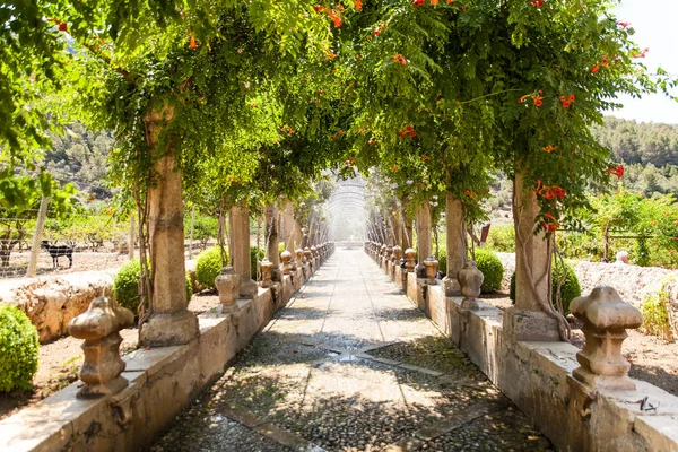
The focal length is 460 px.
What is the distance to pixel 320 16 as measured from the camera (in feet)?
9.93

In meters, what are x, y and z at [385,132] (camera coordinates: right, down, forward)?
(0.43, -0.85, 4.21)

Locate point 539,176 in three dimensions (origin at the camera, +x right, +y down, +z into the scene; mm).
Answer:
(1440, -353, 3297)

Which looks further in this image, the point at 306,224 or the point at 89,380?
the point at 306,224

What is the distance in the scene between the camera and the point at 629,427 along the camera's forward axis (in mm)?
2387

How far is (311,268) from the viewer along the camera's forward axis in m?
19.6

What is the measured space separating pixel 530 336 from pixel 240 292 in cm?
505

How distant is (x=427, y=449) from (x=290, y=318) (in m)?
6.13

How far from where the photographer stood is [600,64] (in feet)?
10.3

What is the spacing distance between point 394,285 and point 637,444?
1327 cm

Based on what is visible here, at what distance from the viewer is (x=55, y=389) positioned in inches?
186

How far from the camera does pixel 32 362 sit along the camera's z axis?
456 centimetres

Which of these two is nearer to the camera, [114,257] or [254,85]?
[254,85]

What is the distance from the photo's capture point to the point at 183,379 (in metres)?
4.24

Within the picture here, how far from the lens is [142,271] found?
14.4ft

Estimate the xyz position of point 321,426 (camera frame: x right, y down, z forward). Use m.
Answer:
(-0.15, 1.67, 3.84)

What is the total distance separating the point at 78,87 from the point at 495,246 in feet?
58.7

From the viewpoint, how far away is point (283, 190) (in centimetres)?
859

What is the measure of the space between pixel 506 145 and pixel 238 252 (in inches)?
214

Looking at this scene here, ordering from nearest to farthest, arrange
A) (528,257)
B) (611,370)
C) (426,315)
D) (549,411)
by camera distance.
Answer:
(611,370), (549,411), (528,257), (426,315)

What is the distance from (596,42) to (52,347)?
7.22 m

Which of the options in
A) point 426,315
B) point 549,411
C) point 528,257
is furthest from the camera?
point 426,315

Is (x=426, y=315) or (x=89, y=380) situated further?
(x=426, y=315)
